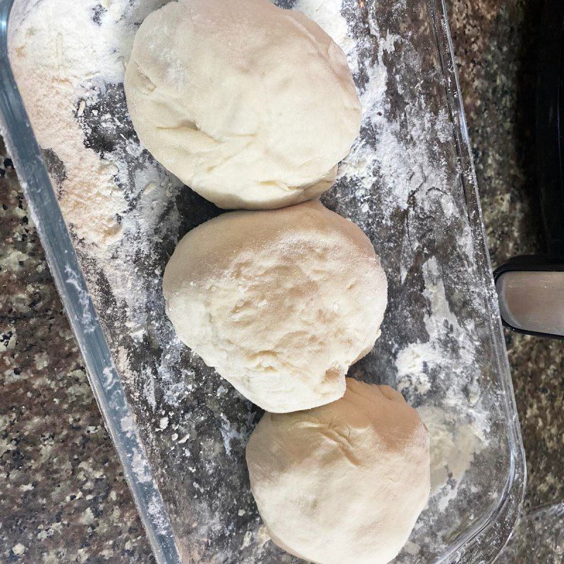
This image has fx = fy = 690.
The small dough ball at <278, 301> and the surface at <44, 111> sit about 14.7 centimeters from each other.
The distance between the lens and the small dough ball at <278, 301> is 33.5 centimeters.
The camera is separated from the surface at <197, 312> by 33.9 centimeters.
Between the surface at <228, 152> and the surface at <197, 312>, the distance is 8.0 centimeters.
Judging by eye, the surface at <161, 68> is 32.2 centimeters from the camera.
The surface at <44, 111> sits 33.4 centimeters from the camera.
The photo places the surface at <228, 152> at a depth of 33.2 centimeters.
